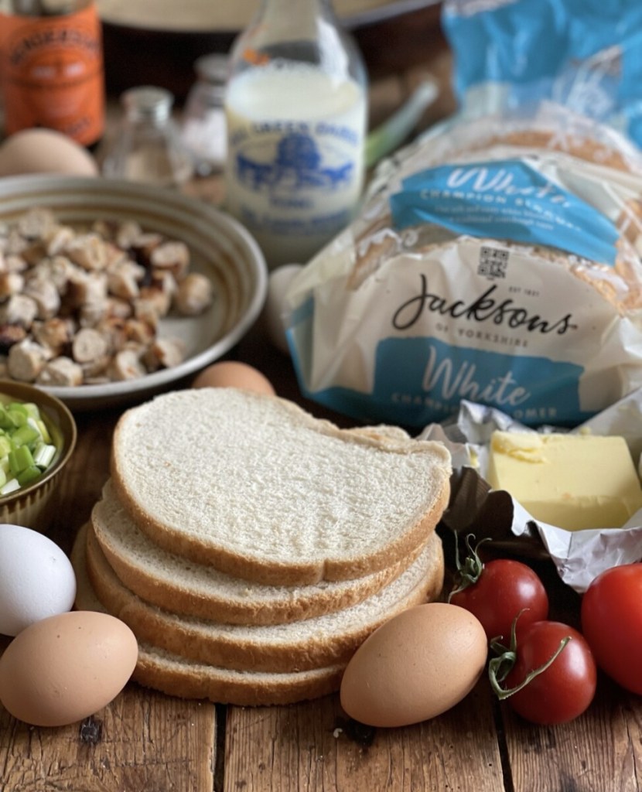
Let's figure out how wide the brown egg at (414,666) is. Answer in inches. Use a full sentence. The width of the brown egg at (414,666) is 1.5 inches.
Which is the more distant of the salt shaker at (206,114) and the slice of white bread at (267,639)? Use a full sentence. Of the salt shaker at (206,114) and the slice of white bread at (267,639), the one farther from the camera is the salt shaker.
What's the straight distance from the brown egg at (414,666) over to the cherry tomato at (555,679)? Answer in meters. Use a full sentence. Measured point to point, the brown egg at (414,666) and the cherry tomato at (555,679) are 0.055 meters apart.
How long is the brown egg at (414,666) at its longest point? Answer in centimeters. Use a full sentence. Lengthwise, the brown egg at (414,666) comes in at around 5.7 centimeters.
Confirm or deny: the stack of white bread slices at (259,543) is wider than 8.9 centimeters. yes
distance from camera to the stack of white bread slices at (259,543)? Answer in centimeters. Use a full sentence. Measured from the camera, the stack of white bread slices at (259,543) is 58.1 centimeters away.
